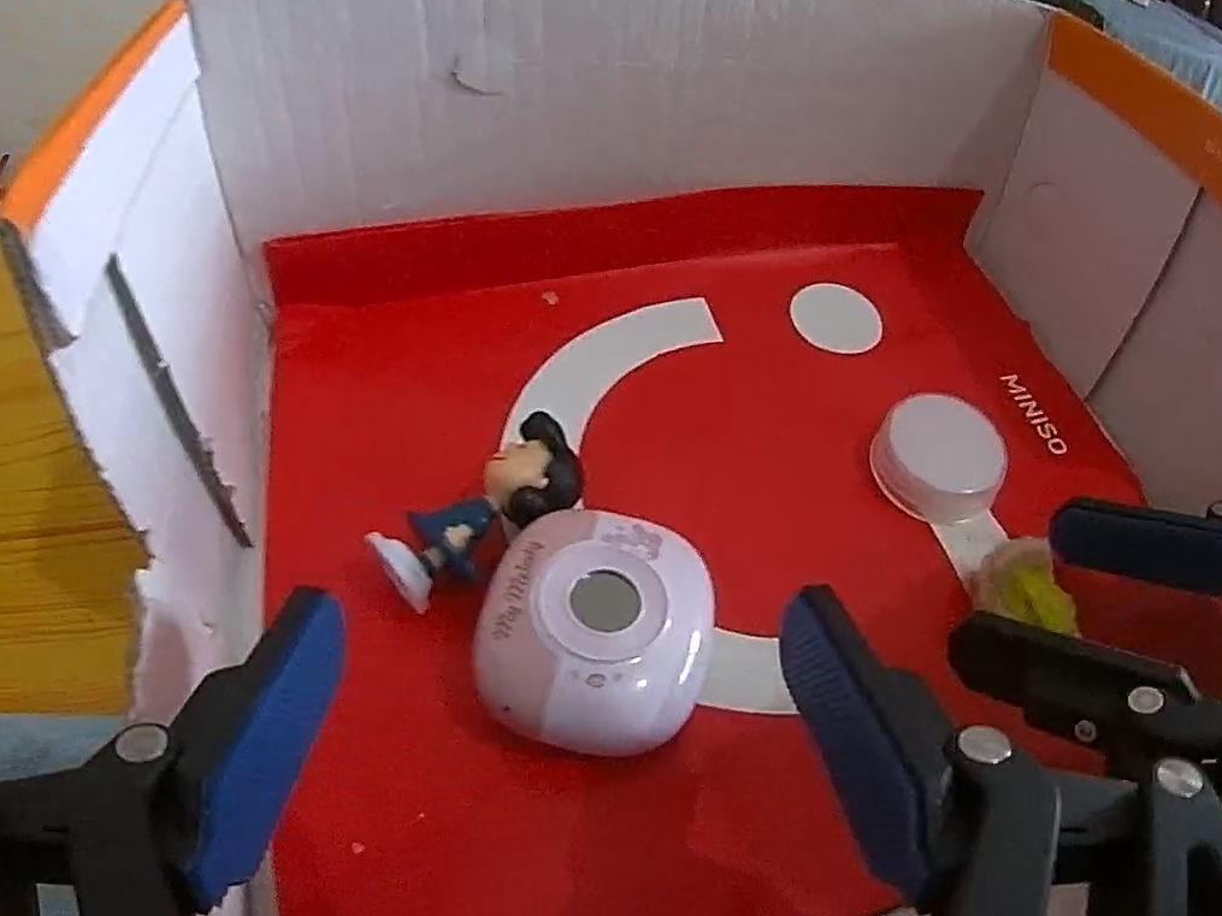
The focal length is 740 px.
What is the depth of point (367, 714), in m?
0.143
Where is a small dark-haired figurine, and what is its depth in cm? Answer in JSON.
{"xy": [536, 479], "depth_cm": 16.4}
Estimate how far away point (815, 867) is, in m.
0.119
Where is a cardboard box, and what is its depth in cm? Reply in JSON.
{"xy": [1145, 234], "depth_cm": 17.6}
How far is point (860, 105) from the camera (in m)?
0.214
